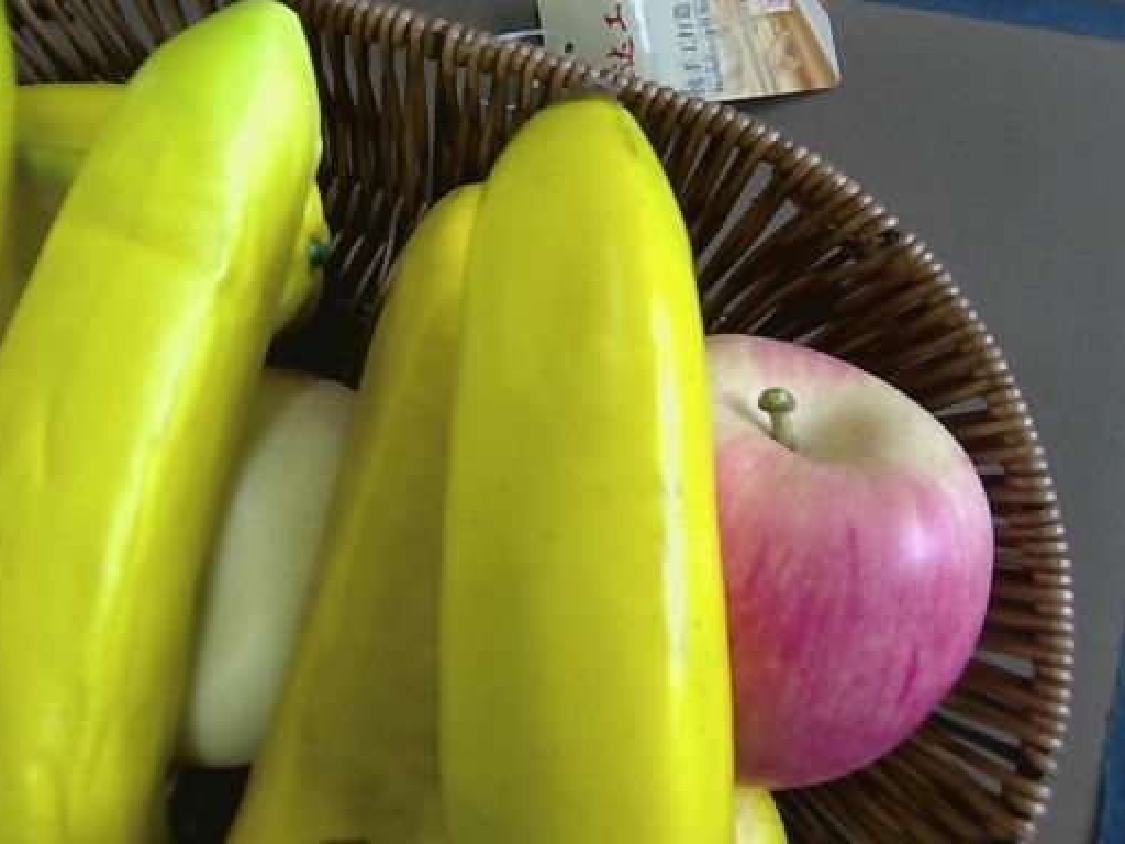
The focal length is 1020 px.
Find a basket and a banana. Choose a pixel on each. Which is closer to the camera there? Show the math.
Basket: at (807, 260), depth ~ 22.3 cm
Banana: at (587, 667), depth ~ 12.9 cm
Depths: 12.9 < 22.3
Closer: banana
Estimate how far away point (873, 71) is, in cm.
25.6
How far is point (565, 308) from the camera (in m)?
0.14
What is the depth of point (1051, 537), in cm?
20.0
